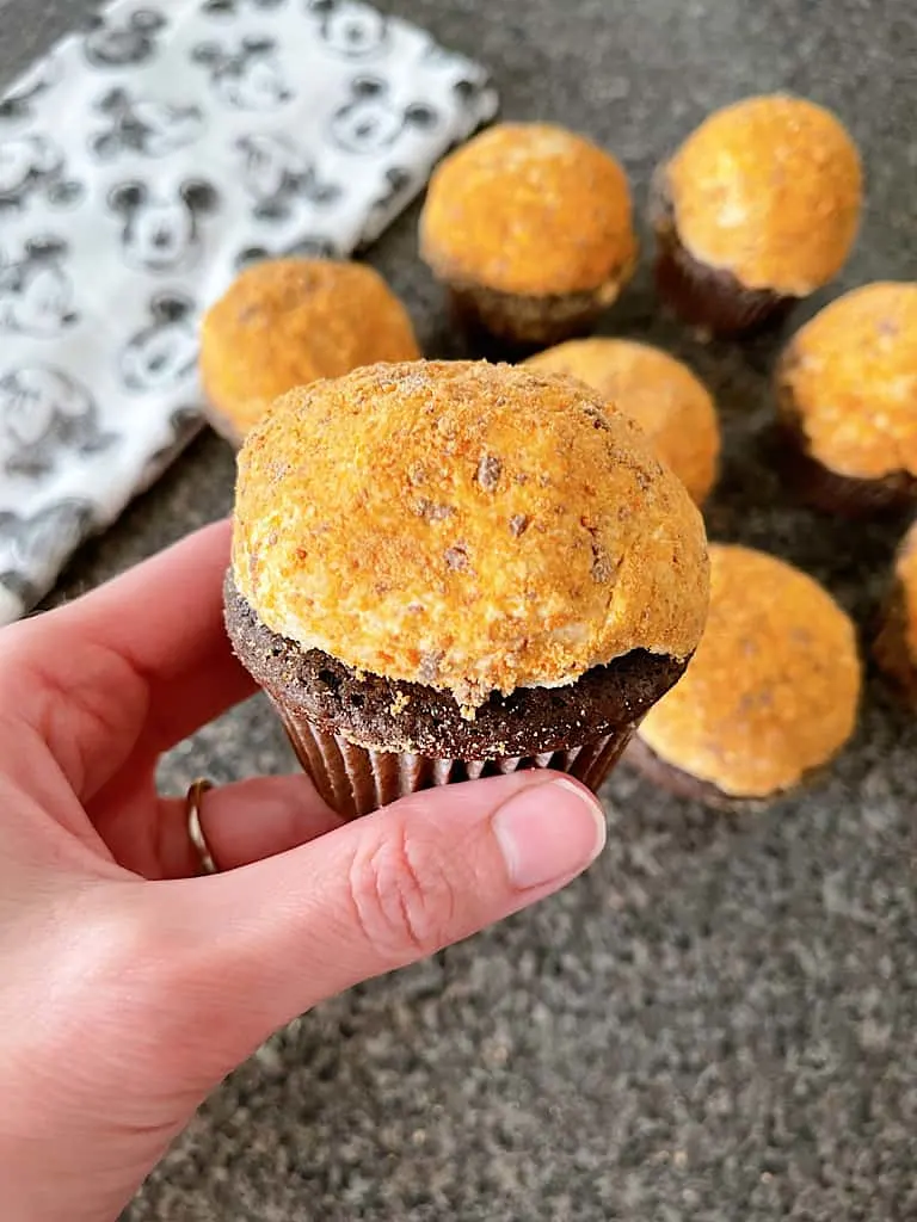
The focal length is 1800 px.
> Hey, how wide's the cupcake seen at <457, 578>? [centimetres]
6.3
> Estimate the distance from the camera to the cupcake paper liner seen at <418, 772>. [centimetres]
26.2
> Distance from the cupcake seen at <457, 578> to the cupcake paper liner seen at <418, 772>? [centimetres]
4.0
